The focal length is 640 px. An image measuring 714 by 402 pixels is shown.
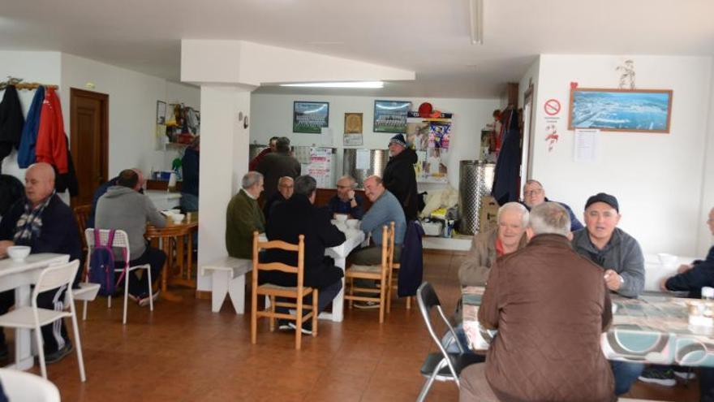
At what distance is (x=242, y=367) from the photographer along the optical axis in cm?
445

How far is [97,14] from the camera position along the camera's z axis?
17.0 feet

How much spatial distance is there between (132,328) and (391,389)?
241 cm

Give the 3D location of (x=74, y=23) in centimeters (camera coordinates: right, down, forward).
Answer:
(-251, -158, 564)

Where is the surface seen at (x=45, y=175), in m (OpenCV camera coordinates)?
(-2.17, -0.17, 4.43)

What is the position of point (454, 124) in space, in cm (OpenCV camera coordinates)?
(164, -128, 1065)

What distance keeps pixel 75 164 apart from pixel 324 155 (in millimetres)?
4100

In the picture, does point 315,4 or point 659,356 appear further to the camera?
point 315,4

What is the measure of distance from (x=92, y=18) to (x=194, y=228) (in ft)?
7.94

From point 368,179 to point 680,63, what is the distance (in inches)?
121

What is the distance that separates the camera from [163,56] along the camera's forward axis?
7.33m

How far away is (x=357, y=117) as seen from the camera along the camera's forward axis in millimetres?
10969

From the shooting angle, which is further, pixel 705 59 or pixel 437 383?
pixel 705 59

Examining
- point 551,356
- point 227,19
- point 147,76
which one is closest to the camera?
point 551,356

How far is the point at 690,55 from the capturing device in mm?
5809

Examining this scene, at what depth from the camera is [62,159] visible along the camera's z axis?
7316 mm

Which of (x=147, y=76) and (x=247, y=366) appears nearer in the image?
(x=247, y=366)

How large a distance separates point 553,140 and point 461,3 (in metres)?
2.34

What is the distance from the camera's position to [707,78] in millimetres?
5824

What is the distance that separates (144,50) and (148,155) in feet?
9.00

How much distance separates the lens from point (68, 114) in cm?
764

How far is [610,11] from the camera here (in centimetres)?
430

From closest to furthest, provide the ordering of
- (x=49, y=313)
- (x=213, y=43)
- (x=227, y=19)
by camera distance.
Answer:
(x=49, y=313) < (x=227, y=19) < (x=213, y=43)
